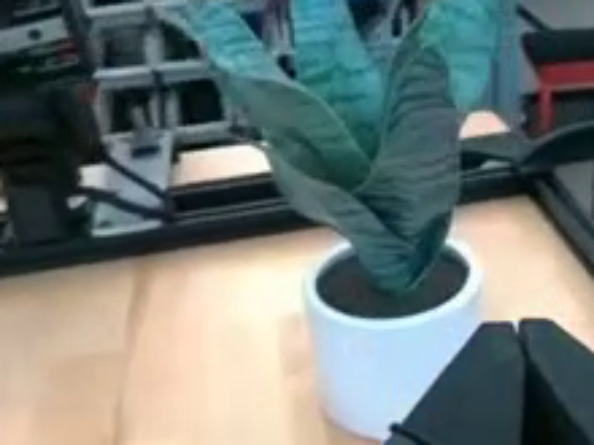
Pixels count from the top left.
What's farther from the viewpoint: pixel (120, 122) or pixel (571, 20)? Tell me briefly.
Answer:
Probably pixel (571, 20).
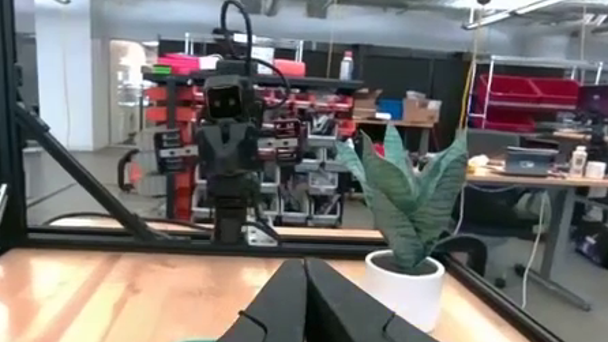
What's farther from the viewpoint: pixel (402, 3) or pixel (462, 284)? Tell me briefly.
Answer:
Probably pixel (402, 3).
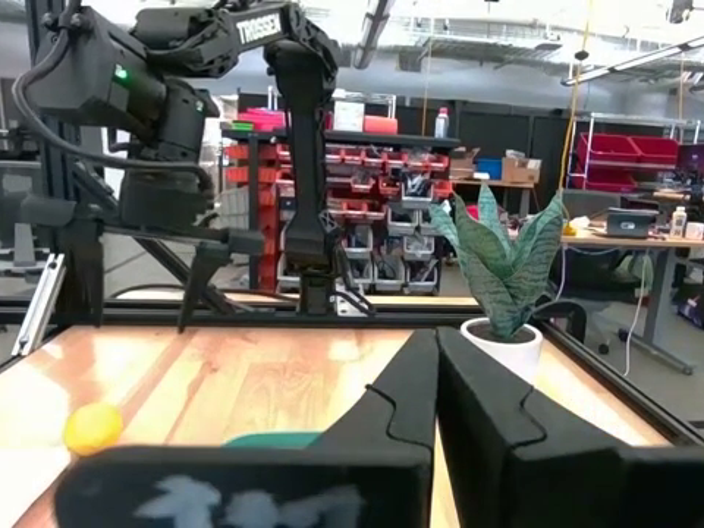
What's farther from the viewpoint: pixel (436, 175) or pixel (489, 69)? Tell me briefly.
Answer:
Probably pixel (489, 69).
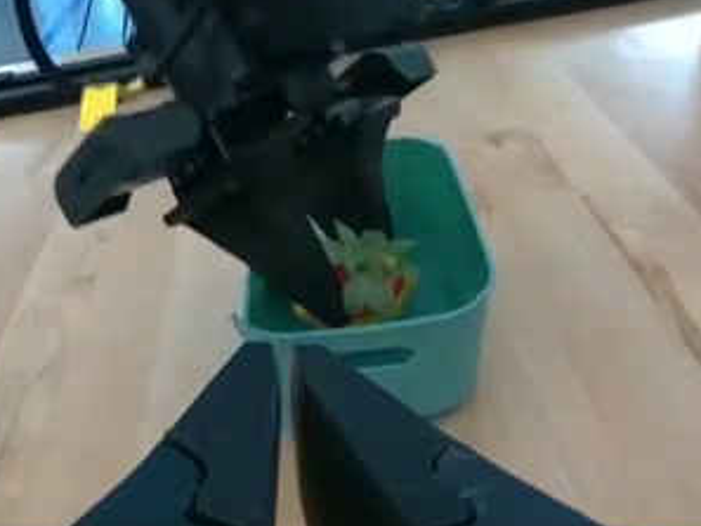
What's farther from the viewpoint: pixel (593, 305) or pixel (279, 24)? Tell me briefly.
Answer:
Probably pixel (593, 305).
